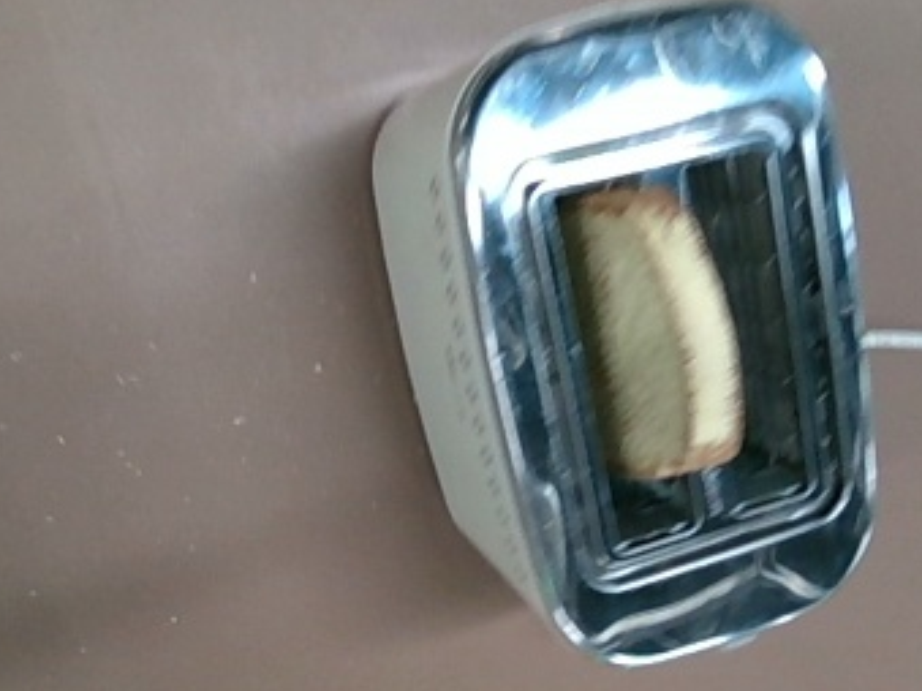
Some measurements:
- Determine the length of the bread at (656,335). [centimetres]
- 10.5 centimetres
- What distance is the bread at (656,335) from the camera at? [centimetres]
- 36.4 centimetres
